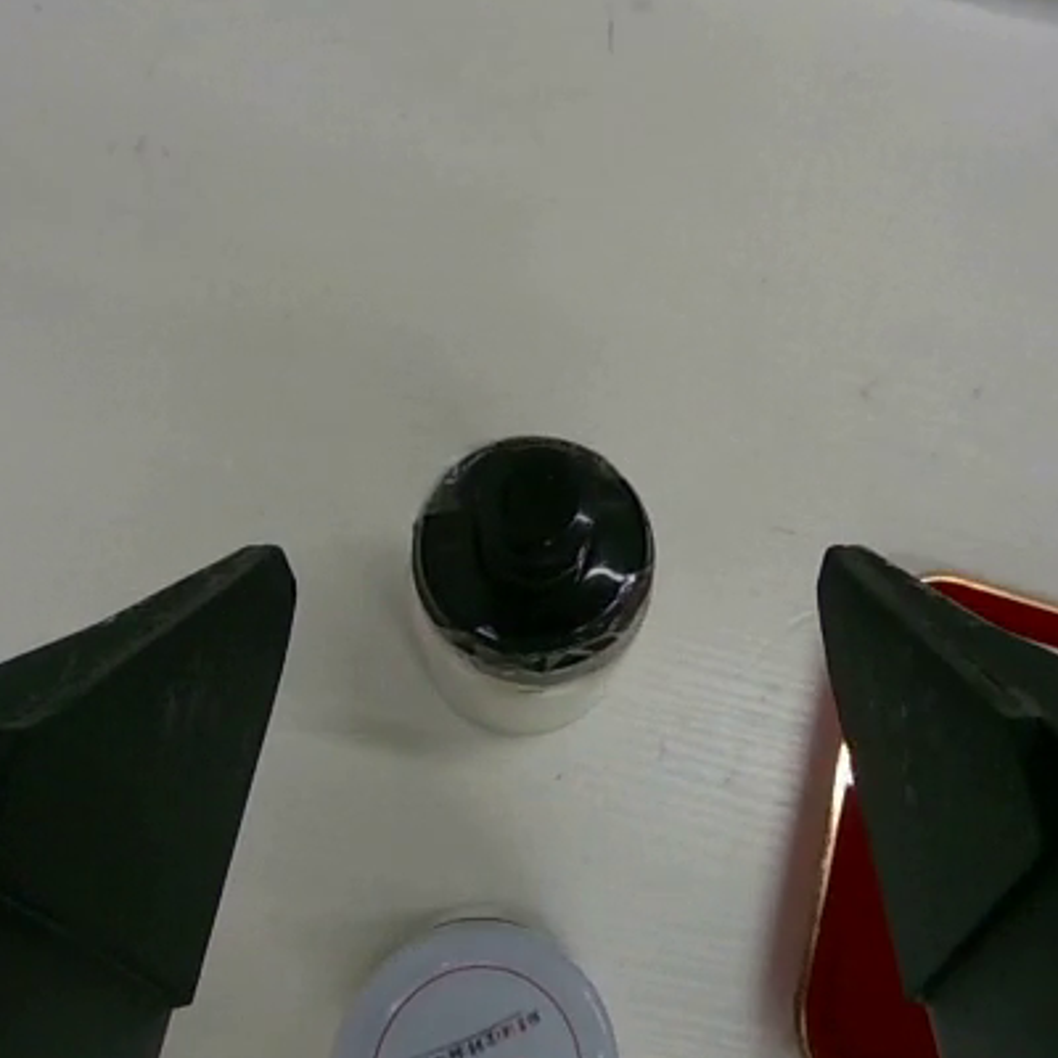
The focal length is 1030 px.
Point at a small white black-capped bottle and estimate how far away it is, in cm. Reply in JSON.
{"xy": [535, 548], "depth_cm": 21.4}
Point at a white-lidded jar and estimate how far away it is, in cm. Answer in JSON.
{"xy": [477, 998], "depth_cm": 22.0}
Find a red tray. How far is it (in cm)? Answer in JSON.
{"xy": [863, 1030], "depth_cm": 30.7}
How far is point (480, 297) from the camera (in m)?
0.390
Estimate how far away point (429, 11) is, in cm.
43.9
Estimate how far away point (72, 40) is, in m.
0.418
